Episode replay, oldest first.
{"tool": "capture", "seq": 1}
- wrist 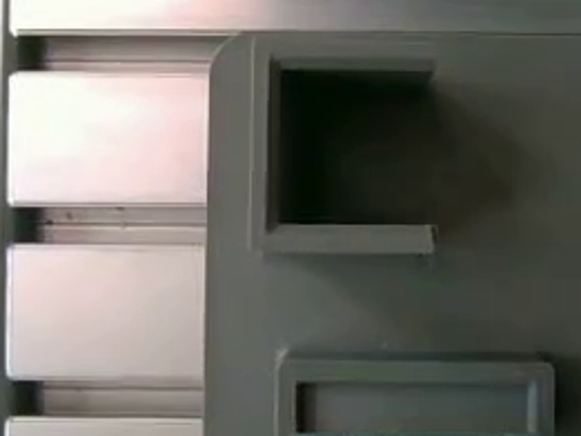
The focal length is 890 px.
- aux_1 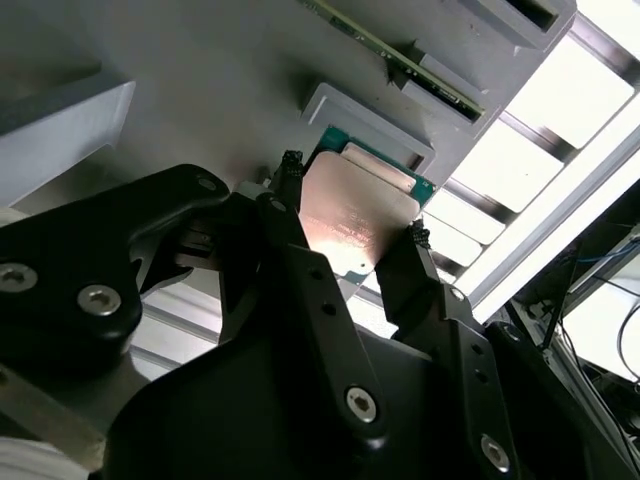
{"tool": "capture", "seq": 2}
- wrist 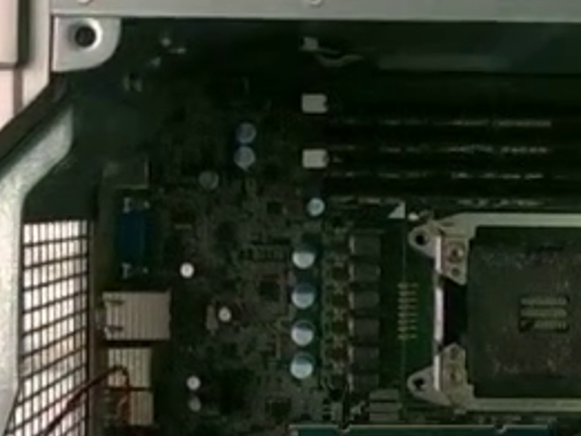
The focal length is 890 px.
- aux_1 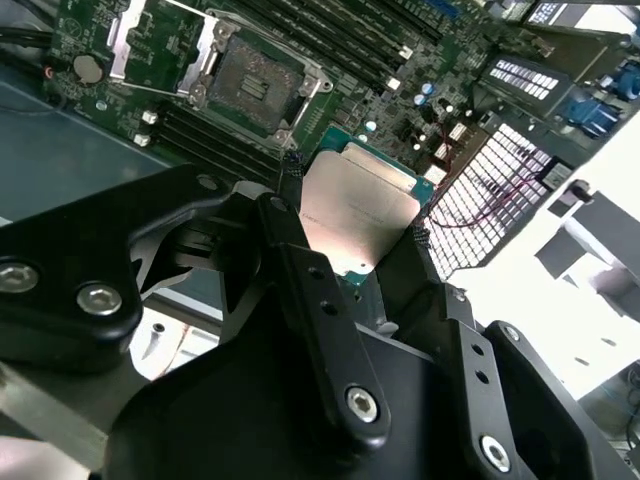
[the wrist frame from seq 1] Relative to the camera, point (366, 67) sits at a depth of 16.3 cm.
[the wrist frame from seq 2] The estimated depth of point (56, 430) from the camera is 27.7 cm.
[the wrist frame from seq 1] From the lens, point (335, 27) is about 20.3 cm away.
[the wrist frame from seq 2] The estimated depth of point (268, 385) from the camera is 34.3 cm.
